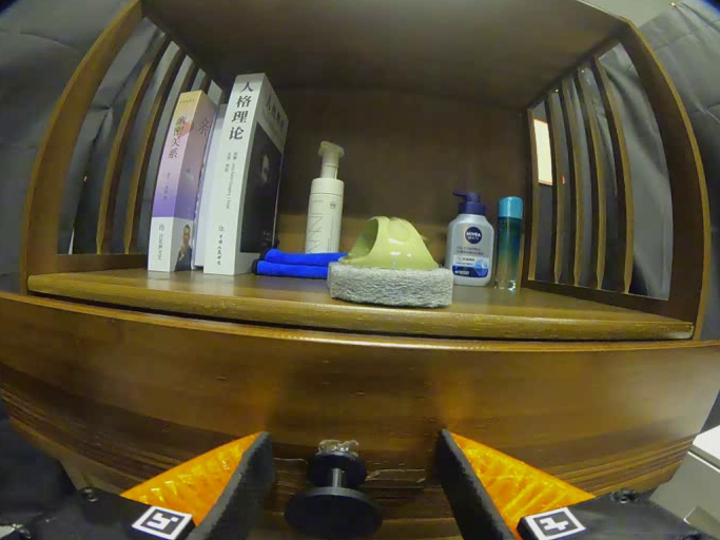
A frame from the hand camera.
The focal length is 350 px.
Pixel 377,231 to the folded blue cloth at 295,259, how far?
=> Roughly 17.1 cm.
Which is farther from the spot the photo was taken from, the pale green handle at 402,246 or the tall white pump bottle at 325,206?
=> The tall white pump bottle.
Tell me the distance from the viewpoint to the short white-and-blue pump bottle at 470,243.
=> Roughly 41.9 cm.
